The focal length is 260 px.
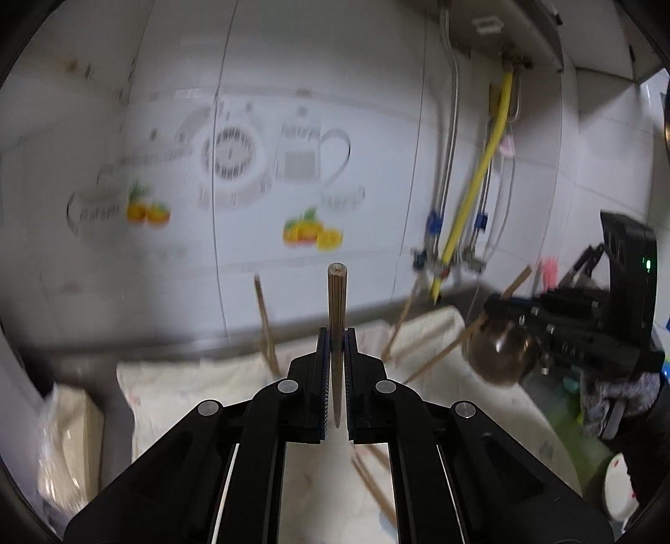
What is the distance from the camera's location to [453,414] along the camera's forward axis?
62mm

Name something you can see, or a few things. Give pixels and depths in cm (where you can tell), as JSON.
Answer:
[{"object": "wooden chopstick", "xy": [336, 301], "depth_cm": 10.6}, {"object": "white plate", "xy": [620, 486]}]

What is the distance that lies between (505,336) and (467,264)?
207mm

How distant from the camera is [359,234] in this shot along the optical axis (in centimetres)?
42.5

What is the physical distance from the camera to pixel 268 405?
6.9 centimetres

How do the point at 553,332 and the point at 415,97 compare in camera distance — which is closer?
the point at 553,332

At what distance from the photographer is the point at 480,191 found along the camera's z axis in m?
0.480

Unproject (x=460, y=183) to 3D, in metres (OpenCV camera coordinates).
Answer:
(0.261, -0.185, 0.482)

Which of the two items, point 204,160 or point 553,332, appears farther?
point 204,160

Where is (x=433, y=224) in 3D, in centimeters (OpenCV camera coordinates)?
(18.1, -8.6, 45.7)

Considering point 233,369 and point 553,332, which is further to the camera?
point 233,369

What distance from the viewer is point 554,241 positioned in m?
0.450

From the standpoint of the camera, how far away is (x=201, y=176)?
27.9 cm

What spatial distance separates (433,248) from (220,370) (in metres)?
0.435

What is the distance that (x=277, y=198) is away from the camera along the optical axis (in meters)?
0.339

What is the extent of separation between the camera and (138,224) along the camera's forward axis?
26.0cm

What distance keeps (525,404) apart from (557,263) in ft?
1.107

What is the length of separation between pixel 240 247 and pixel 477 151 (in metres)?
0.523
